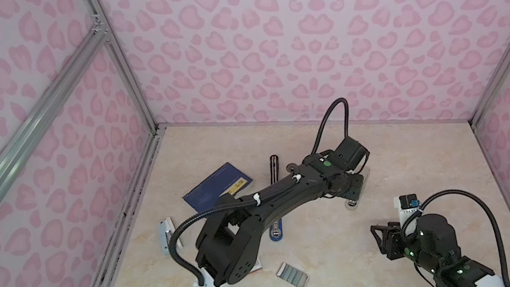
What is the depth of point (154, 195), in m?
1.043
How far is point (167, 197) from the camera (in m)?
1.035
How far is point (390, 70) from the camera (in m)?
1.101
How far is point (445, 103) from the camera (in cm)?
121.2
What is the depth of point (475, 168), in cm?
111.4
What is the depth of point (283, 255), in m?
0.917
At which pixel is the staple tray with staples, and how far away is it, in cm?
(287, 272), 88.4 cm
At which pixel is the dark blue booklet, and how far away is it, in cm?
(231, 180), 106.1 cm
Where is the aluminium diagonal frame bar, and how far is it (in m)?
(93, 42), 0.876 m
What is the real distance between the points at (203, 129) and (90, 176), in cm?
40.7
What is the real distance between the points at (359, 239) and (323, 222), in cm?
11.2
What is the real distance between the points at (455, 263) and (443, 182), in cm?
48.2
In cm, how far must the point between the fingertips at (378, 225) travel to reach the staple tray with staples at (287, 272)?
26.6
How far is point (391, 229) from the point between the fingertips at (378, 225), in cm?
9.0
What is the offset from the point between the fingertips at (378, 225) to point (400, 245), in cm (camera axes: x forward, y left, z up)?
-10.6, -2.4, -2.1
